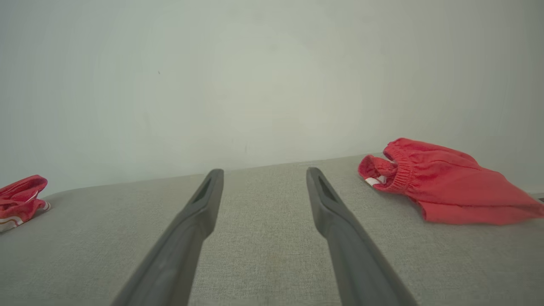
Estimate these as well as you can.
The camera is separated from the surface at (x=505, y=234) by 9 inches.
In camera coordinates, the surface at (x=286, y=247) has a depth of 10 inches.
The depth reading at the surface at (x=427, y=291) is 7 inches.
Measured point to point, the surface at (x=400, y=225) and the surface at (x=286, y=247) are 6 inches apart.
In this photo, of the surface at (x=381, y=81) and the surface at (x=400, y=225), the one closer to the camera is the surface at (x=400, y=225).
